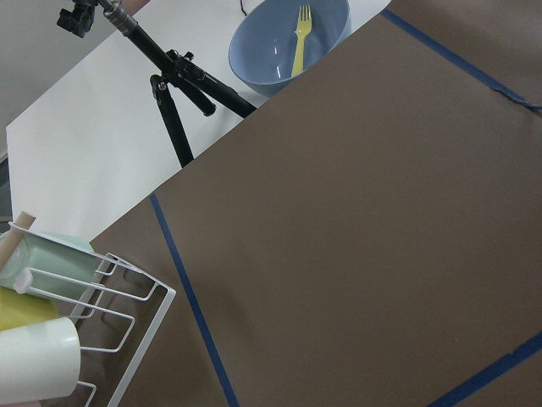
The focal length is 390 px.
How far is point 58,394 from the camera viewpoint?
37.0 centimetres

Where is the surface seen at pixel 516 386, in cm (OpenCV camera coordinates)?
(18.7, 13.8, 29.9)

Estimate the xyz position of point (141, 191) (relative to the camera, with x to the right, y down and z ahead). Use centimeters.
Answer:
(-23.8, -2.7, 72.0)

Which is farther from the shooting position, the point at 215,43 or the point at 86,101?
the point at 86,101

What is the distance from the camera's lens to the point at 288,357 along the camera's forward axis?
38.2 cm

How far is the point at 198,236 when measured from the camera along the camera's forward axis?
0.489 metres

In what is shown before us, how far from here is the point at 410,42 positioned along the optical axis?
472 millimetres

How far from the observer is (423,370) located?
0.329m

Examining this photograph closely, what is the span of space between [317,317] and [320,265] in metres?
0.052

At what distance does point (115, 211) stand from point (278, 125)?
1.266ft

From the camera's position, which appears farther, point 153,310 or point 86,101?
point 86,101

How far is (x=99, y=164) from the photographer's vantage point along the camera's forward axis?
0.810 m

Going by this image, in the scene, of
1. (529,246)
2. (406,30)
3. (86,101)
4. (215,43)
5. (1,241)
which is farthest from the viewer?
(86,101)

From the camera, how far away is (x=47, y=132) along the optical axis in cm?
95.8

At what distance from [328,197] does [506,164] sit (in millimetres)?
174

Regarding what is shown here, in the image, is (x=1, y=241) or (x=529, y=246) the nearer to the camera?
(x=529, y=246)

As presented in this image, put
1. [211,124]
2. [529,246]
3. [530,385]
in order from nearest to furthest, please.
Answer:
[530,385]
[529,246]
[211,124]

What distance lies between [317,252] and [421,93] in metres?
0.211

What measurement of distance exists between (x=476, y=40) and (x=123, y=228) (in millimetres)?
499

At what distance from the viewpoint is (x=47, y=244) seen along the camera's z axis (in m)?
0.391

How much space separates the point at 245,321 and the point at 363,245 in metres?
0.148

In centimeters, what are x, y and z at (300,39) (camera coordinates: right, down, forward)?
(4.7, -26.9, 63.8)

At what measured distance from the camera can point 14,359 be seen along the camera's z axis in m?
0.348
